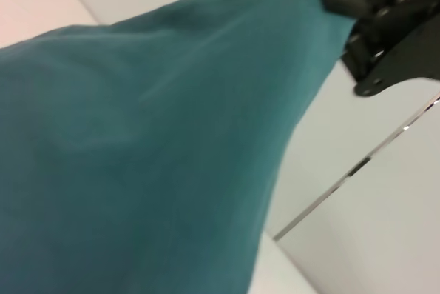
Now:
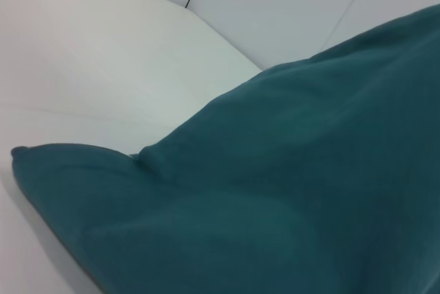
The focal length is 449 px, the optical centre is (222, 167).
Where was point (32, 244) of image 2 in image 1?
out of view
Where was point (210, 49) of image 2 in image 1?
[60, 10]
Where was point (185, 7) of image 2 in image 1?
out of view
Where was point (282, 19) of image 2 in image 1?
[152, 0]
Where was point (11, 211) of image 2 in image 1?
out of view
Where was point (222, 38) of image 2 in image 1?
[83, 4]
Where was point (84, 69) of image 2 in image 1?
out of view
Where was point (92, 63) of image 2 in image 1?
out of view
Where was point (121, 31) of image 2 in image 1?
out of view
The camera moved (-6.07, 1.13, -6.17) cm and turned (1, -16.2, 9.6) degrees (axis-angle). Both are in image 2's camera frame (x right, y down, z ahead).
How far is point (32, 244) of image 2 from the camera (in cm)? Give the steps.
Match in image 1: out of view, so can't triangulate
Depth by eye ~ 23.5 cm
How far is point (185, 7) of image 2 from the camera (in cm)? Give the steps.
Match in image 1: out of view, so can't triangulate
Depth by eye ~ 109.0 cm
